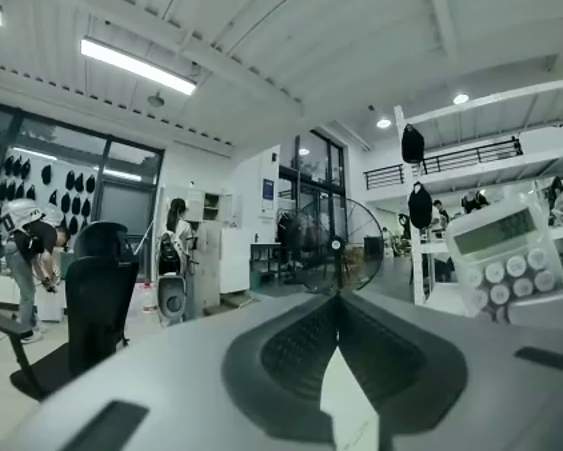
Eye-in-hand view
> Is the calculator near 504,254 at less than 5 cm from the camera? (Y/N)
N
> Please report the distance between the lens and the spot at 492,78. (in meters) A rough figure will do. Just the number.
2.32
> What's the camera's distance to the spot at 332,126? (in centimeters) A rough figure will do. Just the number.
619
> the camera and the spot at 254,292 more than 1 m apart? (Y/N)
Y
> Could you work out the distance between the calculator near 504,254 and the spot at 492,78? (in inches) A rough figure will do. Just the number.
255
